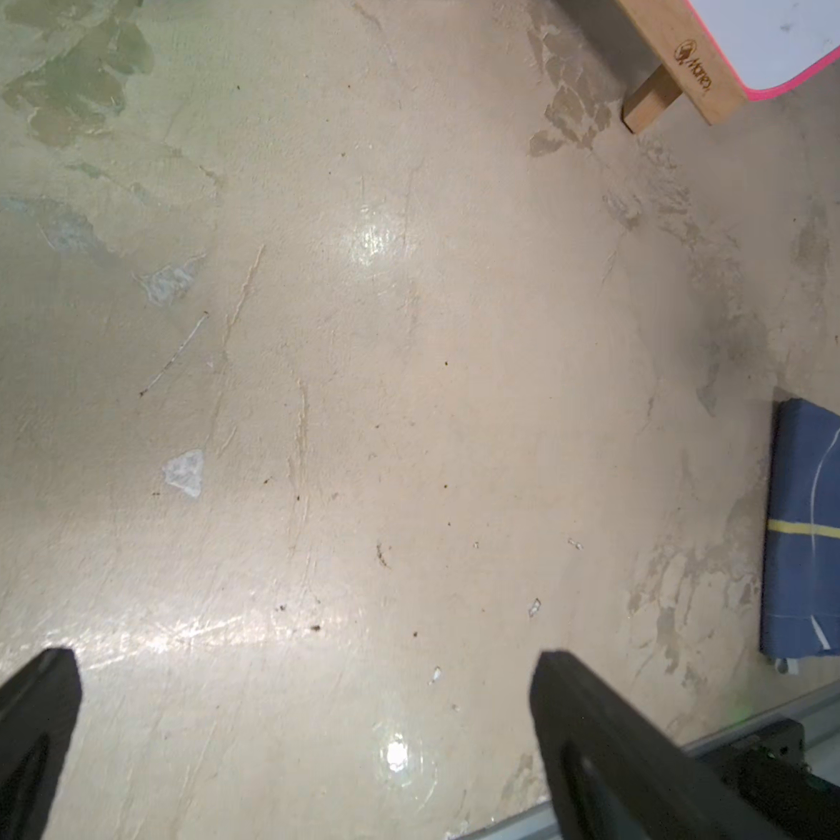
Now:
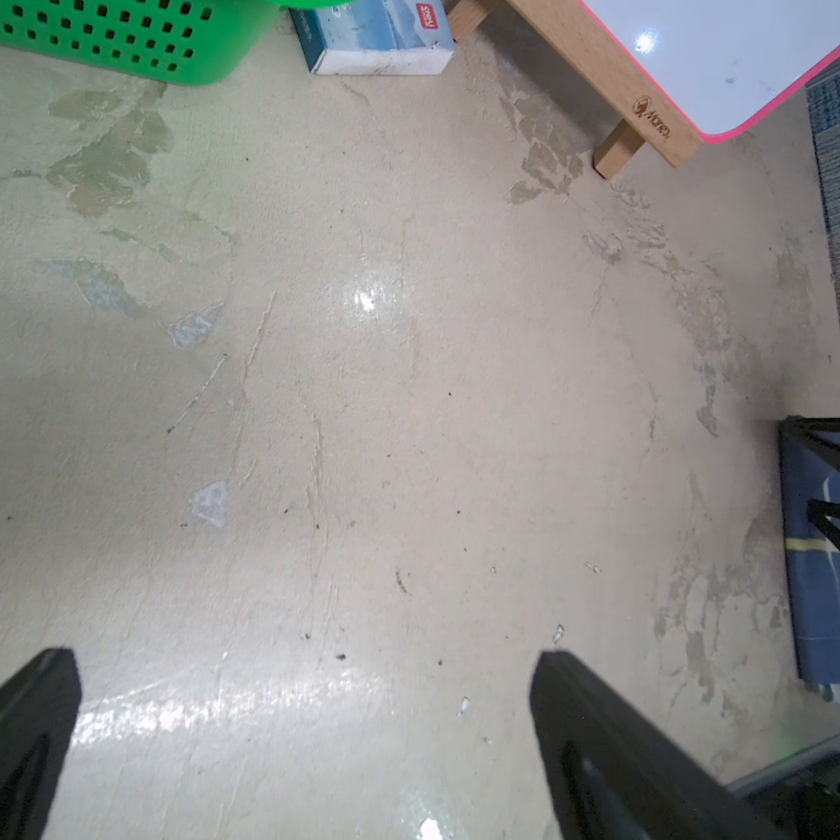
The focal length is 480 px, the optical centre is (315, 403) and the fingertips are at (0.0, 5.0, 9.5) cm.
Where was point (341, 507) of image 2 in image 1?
[323, 479]
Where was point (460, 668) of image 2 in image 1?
[434, 640]
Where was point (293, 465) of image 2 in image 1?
[275, 434]
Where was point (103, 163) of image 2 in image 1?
[70, 82]
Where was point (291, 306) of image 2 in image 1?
[281, 260]
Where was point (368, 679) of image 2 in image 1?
[342, 650]
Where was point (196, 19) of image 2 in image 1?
out of view
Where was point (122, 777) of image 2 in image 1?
[86, 742]
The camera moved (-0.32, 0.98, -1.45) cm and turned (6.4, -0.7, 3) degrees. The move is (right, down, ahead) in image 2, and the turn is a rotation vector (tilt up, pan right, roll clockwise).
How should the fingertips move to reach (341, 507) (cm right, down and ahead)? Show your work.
In image 1: (323, 479)
Lens distortion: small
Corrected for the turn = (323, 479) rotated by (-6.4, 0.7, -3) degrees = (335, 535)
Shift in y = 535 − 507 = 28 px
Pixels from centre = 535 − 403 = 132 px
Depth = (focal length × move down − pixels from centre × move ahead) / shift = (480 × 0.98 − 132 × (-1.45)) / 28 = (470.4 − (-191.4)) / 28 = 661.8 / 28 = 23.6 cm
Right of the camera ≈ 1.3 cm
Down from the camera ≈ 4.8 cm
From the fingertips = (right, down, depth) − fingertips = (1.3, 4.8, 23.6) − (0.0, 5.0, 9.5) = (1.3, -0.2, 14.1) cm
Between the fingers? no
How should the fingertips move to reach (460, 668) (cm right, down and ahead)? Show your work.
In image 1: (434, 640)
Lens distortion: small
Corrected for the turn = (434, 640) rotated by (-6.4, 0.7, -3) degrees = (463, 704)
Shift in y = 704 − 668 = 36 px
Pixels from centre = 704 − 403 = 301 px
Depth = (focal length × move down − pixels from centre × move ahead) / shift = (480 × 0.98 − 301 × (-1.45)) / 36 = (470.4 − (-436.45)) / 36 = 906.85 / 36 = 25.2 cm
Right of the camera ≈ 7.6 cm
Down from the camera ≈ 13.1 cm
From the fingertips = (right, down, depth) − fingertips = (7.6, 13.1, 25.2) − (0.0, 5.0, 9.5) = (7.6, 8.1, 15.7) cm
Between the fingers? no
